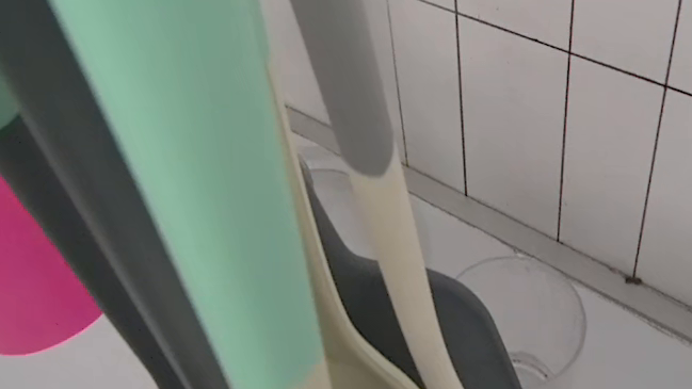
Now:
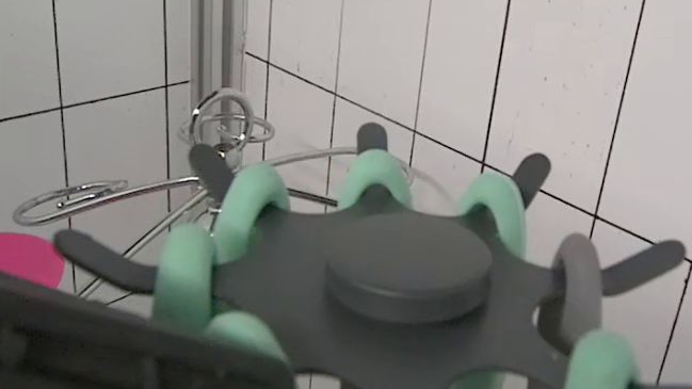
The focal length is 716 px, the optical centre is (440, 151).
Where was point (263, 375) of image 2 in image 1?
moved
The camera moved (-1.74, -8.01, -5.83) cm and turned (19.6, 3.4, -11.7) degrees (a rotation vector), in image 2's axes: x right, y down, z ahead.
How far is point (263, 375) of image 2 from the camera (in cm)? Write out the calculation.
In image 1: it moved, so can't triangulate
Depth ~ 8.7 cm
